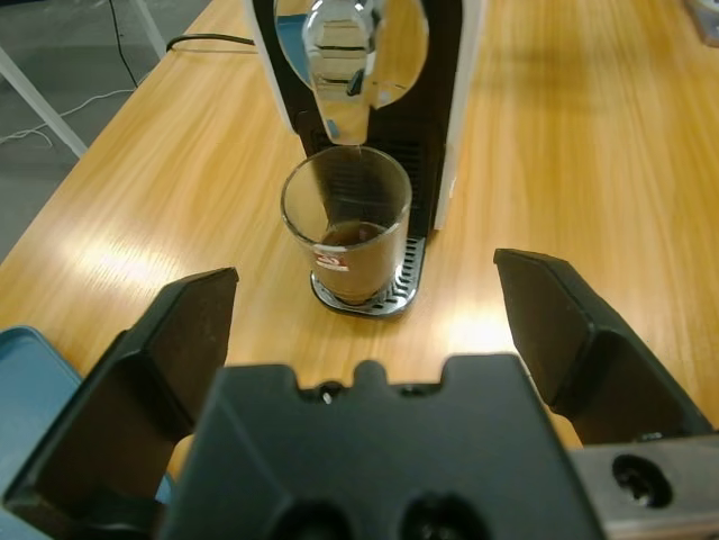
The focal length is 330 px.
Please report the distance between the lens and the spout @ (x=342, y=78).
13.4 centimetres.
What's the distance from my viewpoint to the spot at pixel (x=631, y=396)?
6.8 centimetres.
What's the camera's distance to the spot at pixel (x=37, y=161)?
160.7 centimetres.
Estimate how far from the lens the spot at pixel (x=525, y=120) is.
35.0 centimetres.
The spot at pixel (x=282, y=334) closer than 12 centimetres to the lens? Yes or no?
No.
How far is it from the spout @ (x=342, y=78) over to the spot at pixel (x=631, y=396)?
14.1 centimetres.
